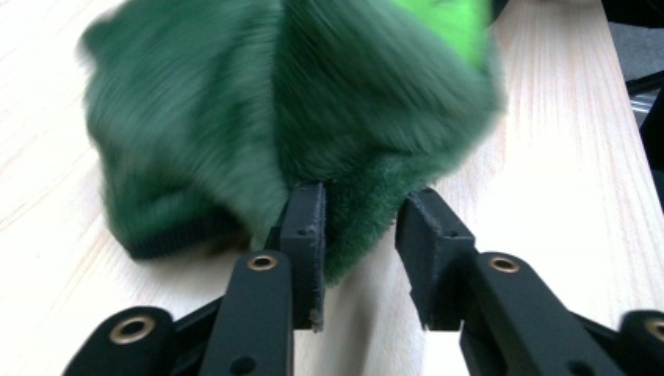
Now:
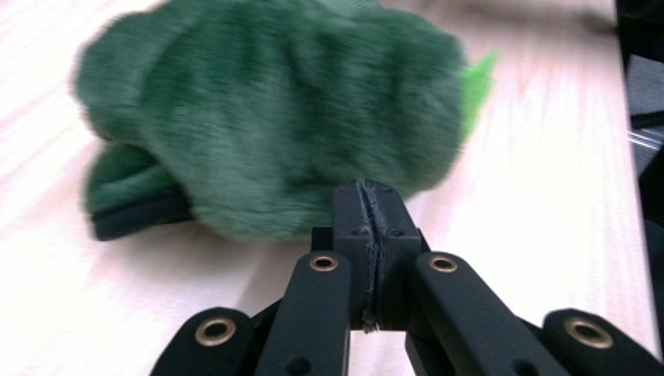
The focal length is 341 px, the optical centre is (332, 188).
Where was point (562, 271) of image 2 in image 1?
[572, 213]
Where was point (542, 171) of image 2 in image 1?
[538, 119]
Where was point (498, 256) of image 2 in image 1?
[503, 205]
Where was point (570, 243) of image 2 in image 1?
[577, 185]
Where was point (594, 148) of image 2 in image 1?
[589, 91]
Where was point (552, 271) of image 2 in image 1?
[561, 214]
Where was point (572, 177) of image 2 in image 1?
[570, 122]
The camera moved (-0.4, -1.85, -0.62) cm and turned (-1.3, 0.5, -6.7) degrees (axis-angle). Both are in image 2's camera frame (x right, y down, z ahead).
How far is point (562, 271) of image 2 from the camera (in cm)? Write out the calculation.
Same point in image 1: (572, 213)
Lens distortion: small
With the camera's turn undone = (572, 213) rotated by (1.3, -0.5, 6.7) degrees = (563, 233)
Disparity in y = 233 − 271 = -38 px
Pixels from centre = 233 − 188 = 45 px
Depth = (focal length × move down − pixels from centre × move ahead) / disparity = (341 × (-1.85) − 45 × (-0.62)) / (-38) = (-630.85 − (-27.9)) / (-38) = -602.95 / (-38) = 15.9 cm
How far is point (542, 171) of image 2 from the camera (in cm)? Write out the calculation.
Same point in image 1: (538, 119)
Lens distortion: small
With the camera's turn undone = (538, 119) rotated by (1.3, -0.5, 6.7) degrees = (542, 136)
Disparity in y = 136 − 171 = -35 px
Pixels from centre = 136 − 188 = -52 px
Depth = (focal length × move down − pixels from centre × move ahead) / disparity = (341 × (-1.85) − (-52) × (-0.62)) / (-35) = (-630.85 − 32.24) / (-35) = -663.09 / (-35) = 18.9 cm
